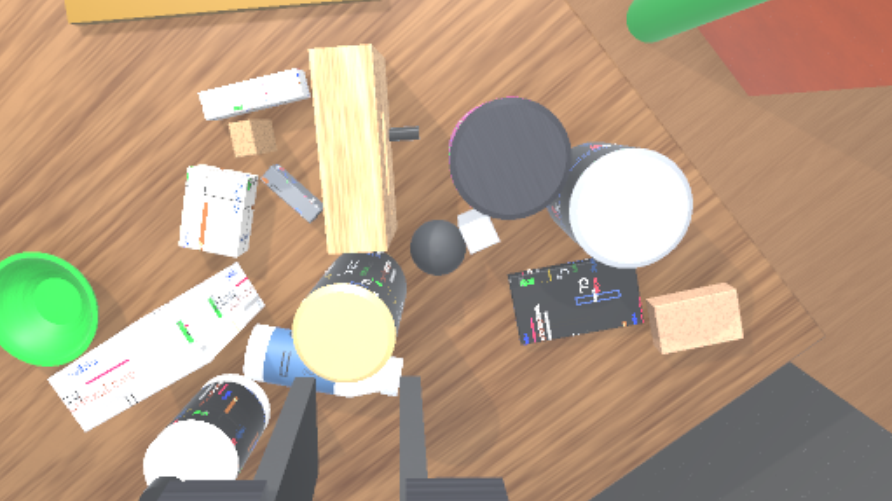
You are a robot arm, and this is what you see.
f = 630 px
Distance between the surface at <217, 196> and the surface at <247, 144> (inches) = 2.3
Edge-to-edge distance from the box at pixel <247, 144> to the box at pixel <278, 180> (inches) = 0.4
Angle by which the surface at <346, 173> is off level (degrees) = 0
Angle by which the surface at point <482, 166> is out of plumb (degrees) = 90
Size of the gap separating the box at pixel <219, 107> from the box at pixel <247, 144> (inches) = 0.3
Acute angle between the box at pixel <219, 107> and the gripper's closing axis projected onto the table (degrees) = 13
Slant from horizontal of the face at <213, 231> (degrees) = 0
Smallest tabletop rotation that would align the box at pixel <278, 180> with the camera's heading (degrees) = 47
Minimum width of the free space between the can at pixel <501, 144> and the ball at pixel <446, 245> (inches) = 1.0
